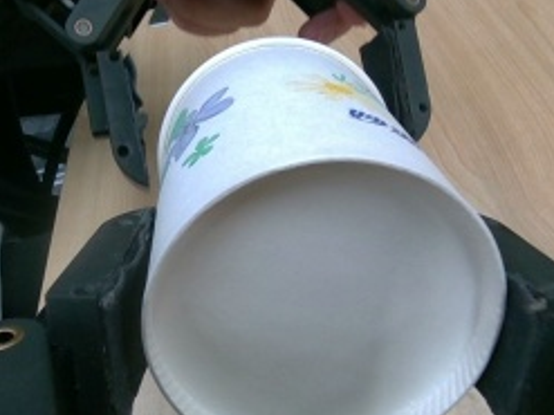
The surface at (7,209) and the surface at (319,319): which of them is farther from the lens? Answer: the surface at (7,209)
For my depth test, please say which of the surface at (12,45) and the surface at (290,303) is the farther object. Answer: the surface at (12,45)
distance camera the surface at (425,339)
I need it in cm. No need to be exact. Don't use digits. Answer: eight centimetres
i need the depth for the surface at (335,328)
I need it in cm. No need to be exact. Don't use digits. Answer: eight centimetres
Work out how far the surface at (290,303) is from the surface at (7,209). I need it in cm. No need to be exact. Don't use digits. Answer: thirty-five centimetres
